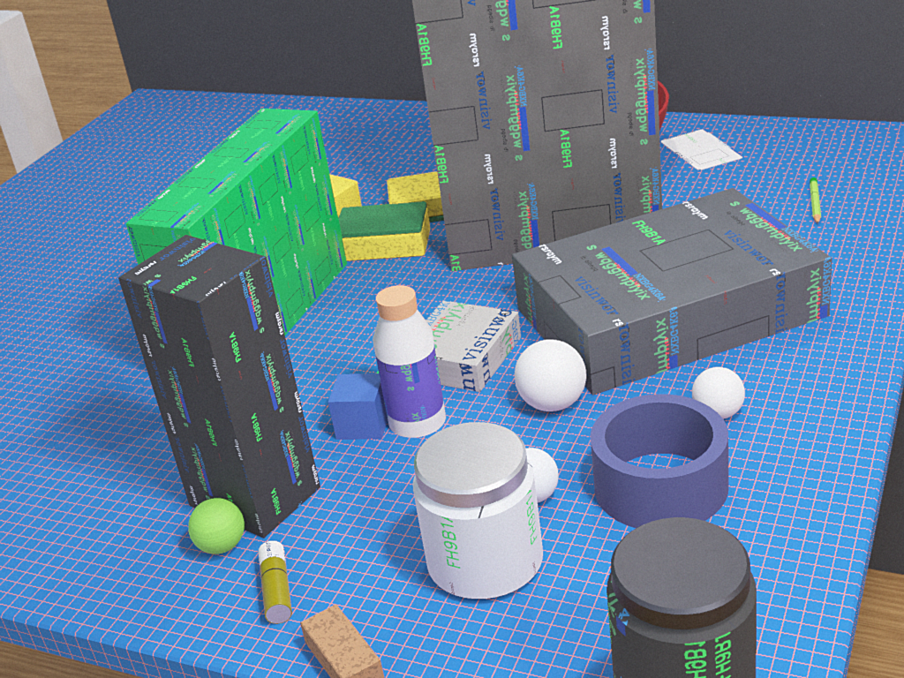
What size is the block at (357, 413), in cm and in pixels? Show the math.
True size ≈ 5.2 cm
Opposite edges: (356, 374), (359, 439)
Size in the image = √((359 - 356)² + (439 - 374)²) = 65 px
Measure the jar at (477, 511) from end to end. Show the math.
True size ≈ 11.7 cm
Opposite edges: (466, 423), (488, 598)
Size in the image = √((488 - 466)² + (598 - 423)²) = 176 px
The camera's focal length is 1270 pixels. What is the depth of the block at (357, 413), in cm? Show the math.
Distance from the camera = focal length × true size / size in the image = 1270 × 5.2 / 65 = 101.6 cm
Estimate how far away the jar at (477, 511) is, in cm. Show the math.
Distance from the camera = focal length × true size / size in the image = 1270 × 11.7 / 176 = 84.4 cm
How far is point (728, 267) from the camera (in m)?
1.051
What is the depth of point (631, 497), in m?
0.875
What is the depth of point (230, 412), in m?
0.867
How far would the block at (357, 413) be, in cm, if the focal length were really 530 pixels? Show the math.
Distance from the camera = focal length × true size / size in the image = 530 × 5.2 / 65 = 42.4 cm
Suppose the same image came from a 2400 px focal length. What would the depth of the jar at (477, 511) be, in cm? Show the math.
Distance from the camera = focal length × true size / size in the image = 2400 × 11.7 / 176 = 159.5 cm
